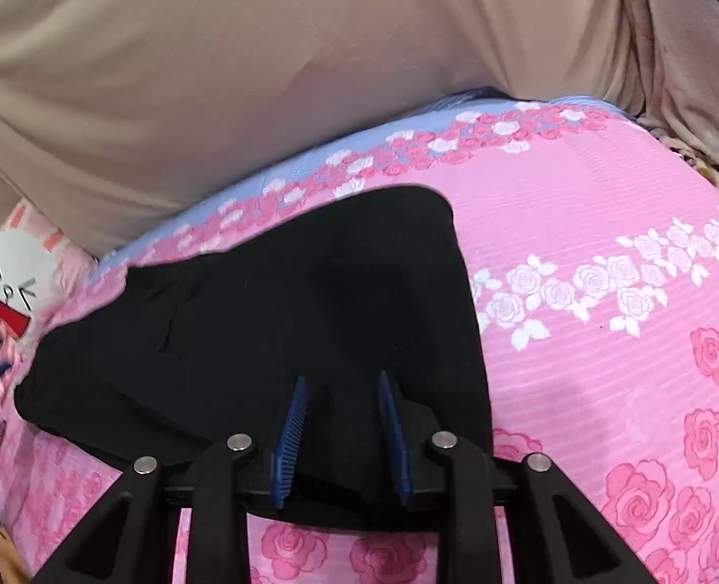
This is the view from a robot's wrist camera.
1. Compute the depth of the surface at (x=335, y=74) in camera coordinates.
Approximately 37 centimeters.
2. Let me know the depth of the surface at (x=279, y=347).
The camera is 18 centimeters from the surface at (x=279, y=347).
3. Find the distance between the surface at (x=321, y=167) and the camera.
Approximately 42 centimeters.
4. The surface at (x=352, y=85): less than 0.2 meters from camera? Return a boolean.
false
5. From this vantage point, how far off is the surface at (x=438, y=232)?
Around 20 centimeters.
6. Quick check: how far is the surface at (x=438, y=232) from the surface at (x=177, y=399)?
Just about 20 centimeters.
